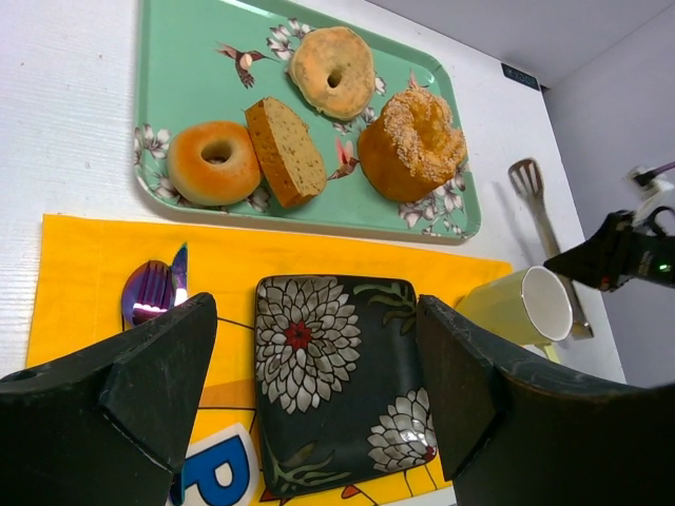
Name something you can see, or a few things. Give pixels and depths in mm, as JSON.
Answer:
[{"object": "green tray", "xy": [179, 63], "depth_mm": 441}, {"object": "yellow placemat", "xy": [84, 264], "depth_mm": 338}, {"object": "metal spatula", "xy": [533, 195], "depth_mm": 609}]

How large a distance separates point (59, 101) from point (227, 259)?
207 mm

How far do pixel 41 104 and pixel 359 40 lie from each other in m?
0.350

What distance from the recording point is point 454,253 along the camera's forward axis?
1.833 feet

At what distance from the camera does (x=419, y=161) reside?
0.467 meters

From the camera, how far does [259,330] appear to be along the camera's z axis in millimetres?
375

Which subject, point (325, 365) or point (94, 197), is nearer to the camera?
point (94, 197)

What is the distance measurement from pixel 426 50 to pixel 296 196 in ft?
1.434

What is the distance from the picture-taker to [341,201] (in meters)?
0.490

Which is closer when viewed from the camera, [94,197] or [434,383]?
[434,383]

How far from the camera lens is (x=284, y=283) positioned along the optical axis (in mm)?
398

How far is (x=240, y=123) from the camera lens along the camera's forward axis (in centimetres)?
45.4

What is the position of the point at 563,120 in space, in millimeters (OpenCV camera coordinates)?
(487, -284, 853)

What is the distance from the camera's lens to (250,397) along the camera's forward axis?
372 mm

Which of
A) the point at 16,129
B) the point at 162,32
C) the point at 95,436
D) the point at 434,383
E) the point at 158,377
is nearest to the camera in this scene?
the point at 95,436

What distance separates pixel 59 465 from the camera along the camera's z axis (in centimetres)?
6.6

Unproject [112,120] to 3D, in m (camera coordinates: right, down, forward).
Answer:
(-0.206, -0.130, 0.390)

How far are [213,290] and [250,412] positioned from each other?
11.5 centimetres
